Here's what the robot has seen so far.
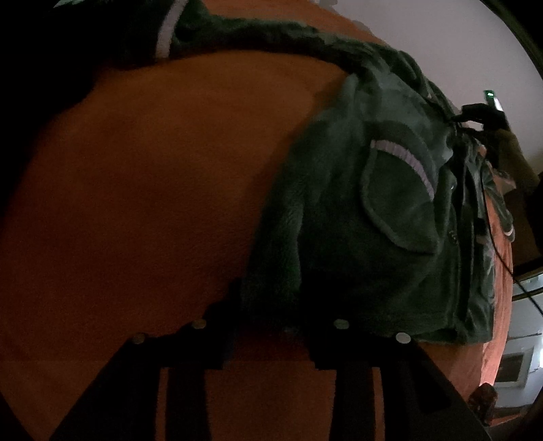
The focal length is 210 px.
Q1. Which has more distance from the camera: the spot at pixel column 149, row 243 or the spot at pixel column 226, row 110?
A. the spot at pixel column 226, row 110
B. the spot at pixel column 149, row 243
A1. A

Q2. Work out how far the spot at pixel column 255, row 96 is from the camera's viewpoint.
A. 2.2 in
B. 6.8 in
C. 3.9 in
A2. B

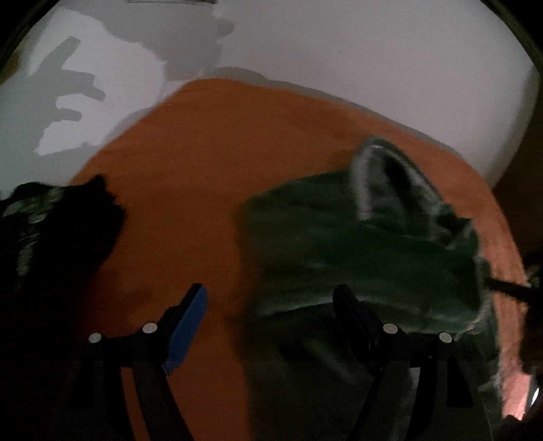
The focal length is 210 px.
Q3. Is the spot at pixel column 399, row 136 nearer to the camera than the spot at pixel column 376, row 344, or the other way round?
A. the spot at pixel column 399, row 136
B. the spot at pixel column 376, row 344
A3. B

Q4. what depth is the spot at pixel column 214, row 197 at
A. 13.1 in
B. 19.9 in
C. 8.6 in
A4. A

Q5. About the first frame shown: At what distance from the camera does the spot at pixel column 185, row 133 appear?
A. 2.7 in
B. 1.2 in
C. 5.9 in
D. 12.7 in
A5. C

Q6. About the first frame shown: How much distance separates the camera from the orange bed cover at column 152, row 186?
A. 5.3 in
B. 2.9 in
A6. A

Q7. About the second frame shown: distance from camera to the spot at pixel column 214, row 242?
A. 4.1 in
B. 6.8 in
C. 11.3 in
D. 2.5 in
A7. C

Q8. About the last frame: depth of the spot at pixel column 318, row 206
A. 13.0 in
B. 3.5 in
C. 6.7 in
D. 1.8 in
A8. A

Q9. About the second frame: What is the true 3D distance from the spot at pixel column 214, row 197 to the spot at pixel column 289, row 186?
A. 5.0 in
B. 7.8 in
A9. A

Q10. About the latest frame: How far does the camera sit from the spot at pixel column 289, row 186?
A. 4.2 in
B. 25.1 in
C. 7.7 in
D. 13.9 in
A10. D

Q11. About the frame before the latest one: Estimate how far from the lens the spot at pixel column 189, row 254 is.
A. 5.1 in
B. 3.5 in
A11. A

